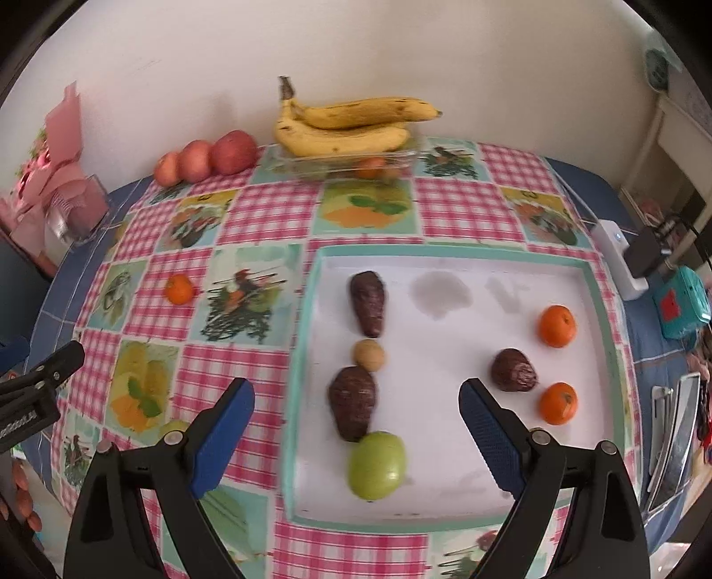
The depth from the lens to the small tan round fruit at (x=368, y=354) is 0.20 m.
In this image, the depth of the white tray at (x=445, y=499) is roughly 0.17 m.
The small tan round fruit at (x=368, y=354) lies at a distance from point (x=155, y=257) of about 0.34 m.
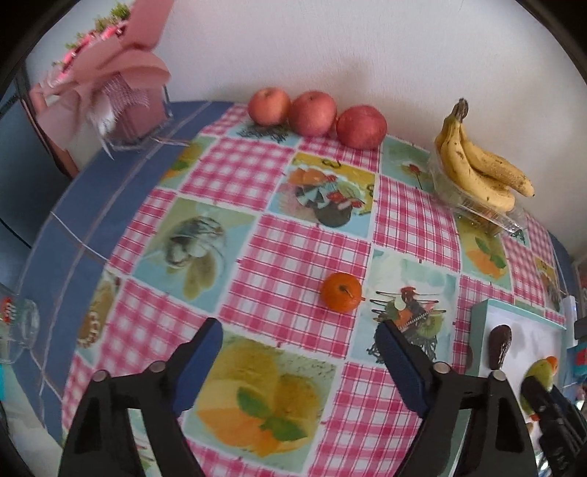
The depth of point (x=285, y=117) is 0.32 m.
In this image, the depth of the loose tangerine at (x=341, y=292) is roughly 0.19 m.
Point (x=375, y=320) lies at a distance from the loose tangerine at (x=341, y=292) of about 0.05 m.
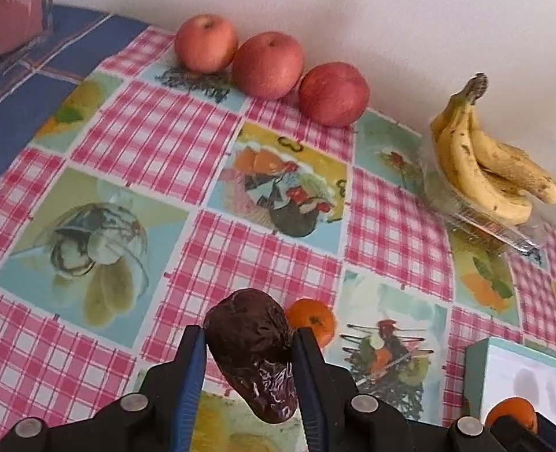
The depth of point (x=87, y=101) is 0.30 m.
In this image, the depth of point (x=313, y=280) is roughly 0.28 m.
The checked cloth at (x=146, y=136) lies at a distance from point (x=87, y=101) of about 0.08 m.
